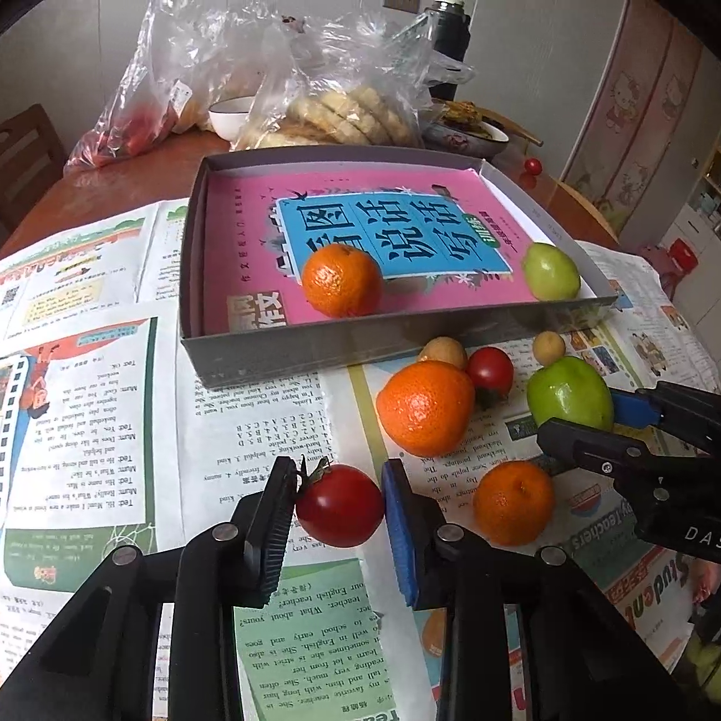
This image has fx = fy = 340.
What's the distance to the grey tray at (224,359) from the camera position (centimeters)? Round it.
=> 15 centimeters
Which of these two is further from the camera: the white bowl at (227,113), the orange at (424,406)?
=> The white bowl
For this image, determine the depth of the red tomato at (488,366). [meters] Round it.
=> 0.16 meters
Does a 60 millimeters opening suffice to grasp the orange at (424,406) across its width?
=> Yes
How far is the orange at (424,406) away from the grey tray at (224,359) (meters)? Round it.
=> 0.09 meters
